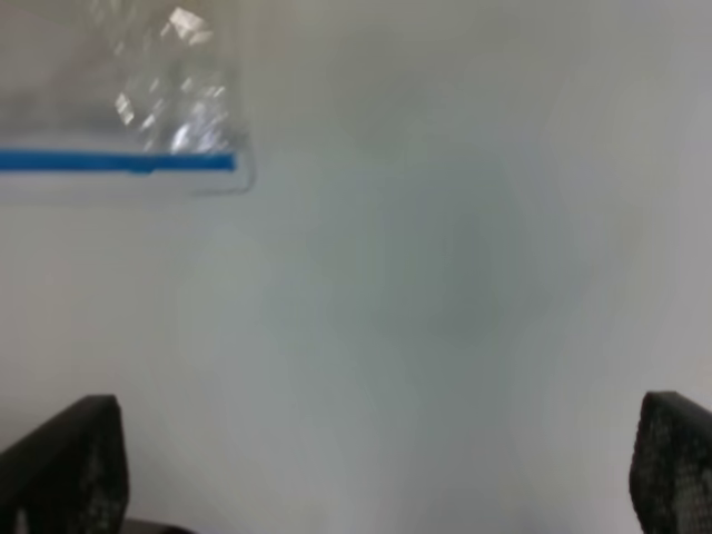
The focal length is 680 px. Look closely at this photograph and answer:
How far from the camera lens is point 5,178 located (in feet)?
1.320

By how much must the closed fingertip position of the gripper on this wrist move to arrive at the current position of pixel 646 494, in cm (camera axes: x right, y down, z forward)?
(4.9, 1.0, 0.2)

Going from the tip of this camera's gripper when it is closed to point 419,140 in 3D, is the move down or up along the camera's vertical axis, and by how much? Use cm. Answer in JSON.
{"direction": "up", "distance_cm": 9.9}

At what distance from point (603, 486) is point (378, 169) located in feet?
0.660

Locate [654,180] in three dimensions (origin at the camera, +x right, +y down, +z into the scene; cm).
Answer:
(15.1, -4.4, 34.8)

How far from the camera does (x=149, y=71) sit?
39.1cm

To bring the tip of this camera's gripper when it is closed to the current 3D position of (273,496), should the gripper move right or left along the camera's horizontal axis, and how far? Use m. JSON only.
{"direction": "left", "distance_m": 0.049}

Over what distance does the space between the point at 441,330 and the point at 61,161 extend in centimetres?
23.9

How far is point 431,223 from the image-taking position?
364 millimetres

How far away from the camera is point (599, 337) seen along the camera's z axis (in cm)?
34.8

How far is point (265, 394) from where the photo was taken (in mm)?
375

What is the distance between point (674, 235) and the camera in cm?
34.5

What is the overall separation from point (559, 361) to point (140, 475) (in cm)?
23.9

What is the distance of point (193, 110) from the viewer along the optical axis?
0.387 meters

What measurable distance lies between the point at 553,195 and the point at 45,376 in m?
0.304

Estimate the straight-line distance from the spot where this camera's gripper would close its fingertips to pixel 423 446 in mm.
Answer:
252

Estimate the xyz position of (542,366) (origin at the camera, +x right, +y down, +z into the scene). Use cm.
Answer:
(9.5, 5.1, 35.2)

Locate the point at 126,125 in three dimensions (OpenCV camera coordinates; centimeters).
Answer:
(-13.3, -8.2, 39.2)

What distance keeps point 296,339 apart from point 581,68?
209mm

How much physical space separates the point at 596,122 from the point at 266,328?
8.15 inches

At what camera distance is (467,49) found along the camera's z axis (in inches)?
14.47

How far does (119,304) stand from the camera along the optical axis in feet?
1.279
